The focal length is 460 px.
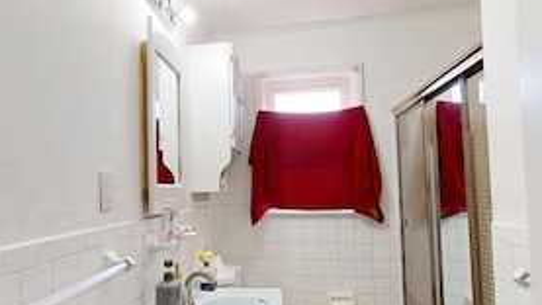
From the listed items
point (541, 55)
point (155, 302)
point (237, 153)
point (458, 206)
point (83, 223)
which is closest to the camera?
point (541, 55)

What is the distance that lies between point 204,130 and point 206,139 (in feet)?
0.18

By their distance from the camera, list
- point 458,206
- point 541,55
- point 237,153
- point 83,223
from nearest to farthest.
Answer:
point 541,55
point 83,223
point 458,206
point 237,153

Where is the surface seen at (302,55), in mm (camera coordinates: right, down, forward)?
(174, -630, 3049)

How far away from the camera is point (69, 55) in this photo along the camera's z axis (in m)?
1.09

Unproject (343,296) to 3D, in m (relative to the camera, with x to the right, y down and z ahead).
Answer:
(0.42, 0.90, 2.88)

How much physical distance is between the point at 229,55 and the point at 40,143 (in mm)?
1547

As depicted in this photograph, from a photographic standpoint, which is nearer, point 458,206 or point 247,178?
point 458,206

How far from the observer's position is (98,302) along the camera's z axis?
118 cm

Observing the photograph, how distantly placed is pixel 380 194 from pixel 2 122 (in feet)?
8.02

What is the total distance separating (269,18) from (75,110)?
2000 millimetres

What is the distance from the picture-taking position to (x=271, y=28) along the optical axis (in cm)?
306

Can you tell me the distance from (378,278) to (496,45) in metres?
1.87

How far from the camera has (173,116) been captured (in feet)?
6.39

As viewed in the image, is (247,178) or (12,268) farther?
(247,178)

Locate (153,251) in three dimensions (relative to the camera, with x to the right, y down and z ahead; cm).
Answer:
(-45, 37, 164)

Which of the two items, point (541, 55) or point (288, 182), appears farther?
point (288, 182)

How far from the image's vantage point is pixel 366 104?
3.00 metres

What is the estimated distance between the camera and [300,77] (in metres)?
3.07

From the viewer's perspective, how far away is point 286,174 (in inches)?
116

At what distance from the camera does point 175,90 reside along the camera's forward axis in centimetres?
197

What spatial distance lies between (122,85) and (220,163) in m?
1.05

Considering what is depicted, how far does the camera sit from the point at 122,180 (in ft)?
4.64
